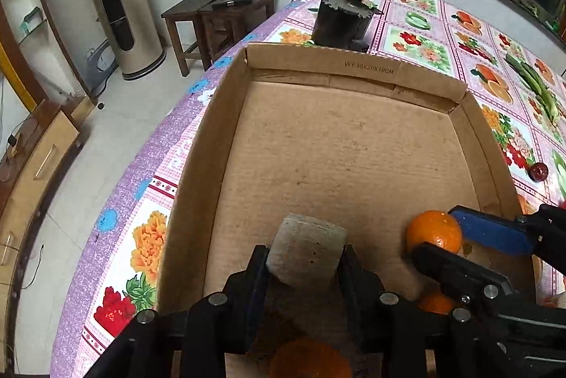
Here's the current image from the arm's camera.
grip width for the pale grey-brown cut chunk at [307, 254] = 0.030 metres.
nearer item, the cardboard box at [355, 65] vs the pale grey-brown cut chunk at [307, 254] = The pale grey-brown cut chunk.
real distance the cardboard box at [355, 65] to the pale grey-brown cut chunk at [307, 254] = 0.157 metres.
